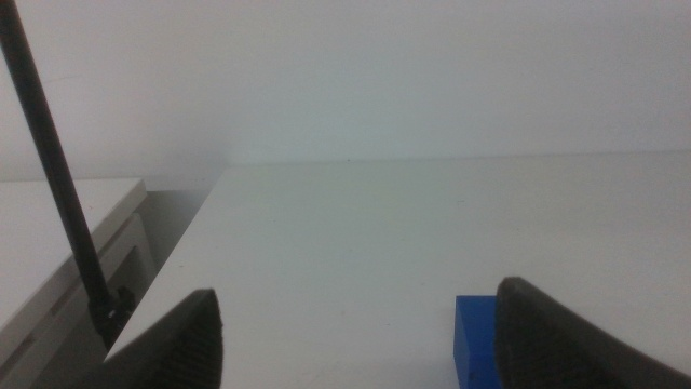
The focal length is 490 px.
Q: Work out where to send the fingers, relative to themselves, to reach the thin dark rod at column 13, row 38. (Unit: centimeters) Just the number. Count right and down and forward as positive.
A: [-25.2, -4.4, 28.9]
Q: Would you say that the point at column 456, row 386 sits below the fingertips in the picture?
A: yes
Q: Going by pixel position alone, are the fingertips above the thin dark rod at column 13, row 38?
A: no
